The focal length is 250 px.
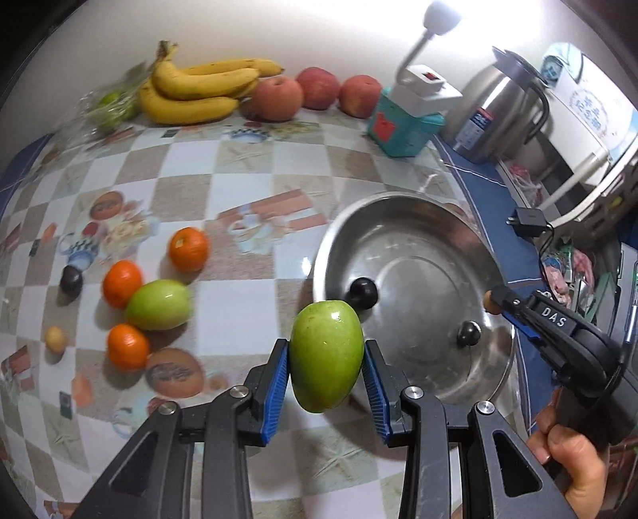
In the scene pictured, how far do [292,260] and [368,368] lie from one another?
0.136 metres

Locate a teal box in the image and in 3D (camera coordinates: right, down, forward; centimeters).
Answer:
(403,127), at (10.5, -20.1, 26.4)

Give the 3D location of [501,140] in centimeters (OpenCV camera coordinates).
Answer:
(37.6, -29.6, 34.9)

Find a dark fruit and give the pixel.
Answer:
(70,280)

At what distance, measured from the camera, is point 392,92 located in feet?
0.735

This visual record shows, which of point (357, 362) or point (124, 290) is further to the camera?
point (124, 290)

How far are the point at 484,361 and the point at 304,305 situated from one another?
204mm

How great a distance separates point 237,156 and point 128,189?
0.445ft

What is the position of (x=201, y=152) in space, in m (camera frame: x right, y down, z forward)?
(-0.143, -0.152, 0.235)

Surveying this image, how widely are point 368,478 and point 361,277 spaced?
0.175 meters

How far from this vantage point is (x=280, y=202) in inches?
9.20

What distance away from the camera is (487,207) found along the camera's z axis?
340mm

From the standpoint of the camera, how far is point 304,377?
0.326ft

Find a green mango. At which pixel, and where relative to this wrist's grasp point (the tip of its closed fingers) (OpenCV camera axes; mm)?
[326, 355], offset (2, -4, -33)

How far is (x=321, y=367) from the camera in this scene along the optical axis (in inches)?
3.82

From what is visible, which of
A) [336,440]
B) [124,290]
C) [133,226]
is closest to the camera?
[124,290]

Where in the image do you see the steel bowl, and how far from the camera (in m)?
(403, 208), 0.243 m

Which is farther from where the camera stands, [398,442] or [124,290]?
[124,290]

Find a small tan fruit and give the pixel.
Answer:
(55, 339)

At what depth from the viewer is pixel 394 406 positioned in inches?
2.72

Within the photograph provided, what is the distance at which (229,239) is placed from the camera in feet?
0.677

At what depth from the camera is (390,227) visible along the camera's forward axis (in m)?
0.248
